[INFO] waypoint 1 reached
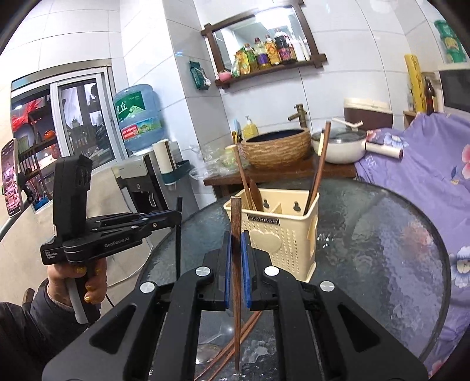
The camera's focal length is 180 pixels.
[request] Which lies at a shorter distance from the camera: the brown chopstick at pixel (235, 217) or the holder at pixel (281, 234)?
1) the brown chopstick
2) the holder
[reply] 1) the brown chopstick
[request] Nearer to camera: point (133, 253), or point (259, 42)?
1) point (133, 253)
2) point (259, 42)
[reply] 2) point (259, 42)
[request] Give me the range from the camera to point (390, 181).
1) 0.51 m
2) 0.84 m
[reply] 1) 0.51 m
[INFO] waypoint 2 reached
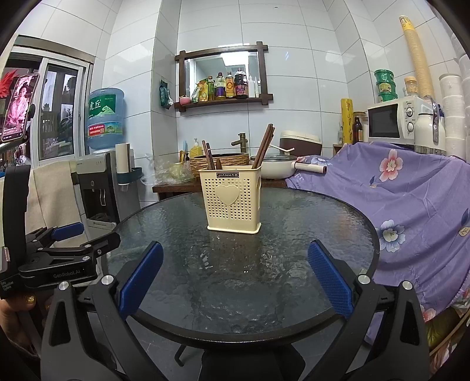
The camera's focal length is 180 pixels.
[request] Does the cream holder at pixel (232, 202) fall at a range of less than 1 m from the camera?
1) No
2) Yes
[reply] 2) Yes
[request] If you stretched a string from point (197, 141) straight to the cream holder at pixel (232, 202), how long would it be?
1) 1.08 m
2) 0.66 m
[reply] 1) 1.08 m
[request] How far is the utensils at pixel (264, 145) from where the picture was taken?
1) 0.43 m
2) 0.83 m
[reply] 1) 0.43 m
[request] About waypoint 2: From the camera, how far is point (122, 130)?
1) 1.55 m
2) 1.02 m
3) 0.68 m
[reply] 2) 1.02 m
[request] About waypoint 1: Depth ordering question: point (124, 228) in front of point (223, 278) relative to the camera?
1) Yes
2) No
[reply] 2) No
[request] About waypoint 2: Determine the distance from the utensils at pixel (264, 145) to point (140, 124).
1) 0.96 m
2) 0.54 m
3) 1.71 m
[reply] 1) 0.96 m
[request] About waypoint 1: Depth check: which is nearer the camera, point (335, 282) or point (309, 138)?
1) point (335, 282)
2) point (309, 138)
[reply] 1) point (335, 282)
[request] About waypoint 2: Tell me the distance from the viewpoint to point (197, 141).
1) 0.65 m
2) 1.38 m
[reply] 2) 1.38 m
